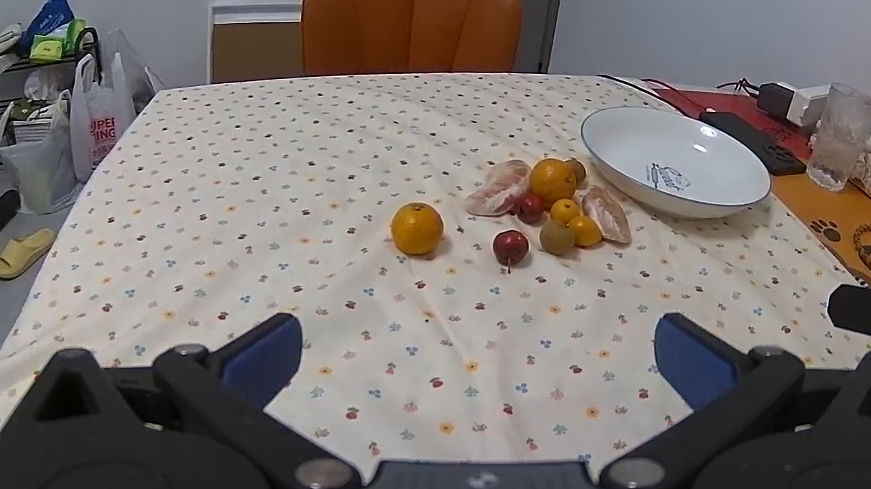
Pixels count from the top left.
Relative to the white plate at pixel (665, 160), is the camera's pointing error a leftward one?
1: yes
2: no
1: yes
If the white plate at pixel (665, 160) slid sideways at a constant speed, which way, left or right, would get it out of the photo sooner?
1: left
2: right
2: right
